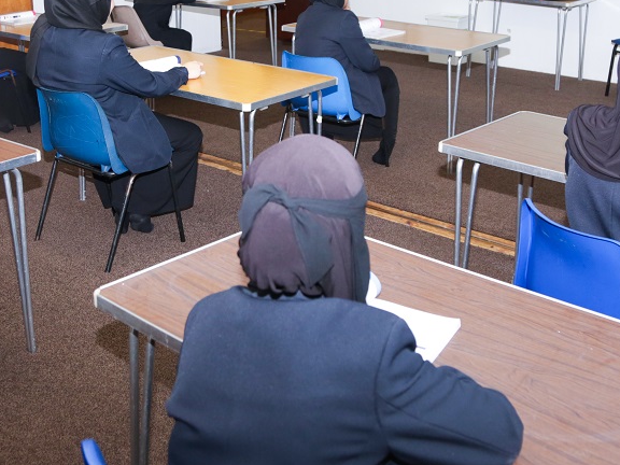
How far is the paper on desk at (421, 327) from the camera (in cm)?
169.3
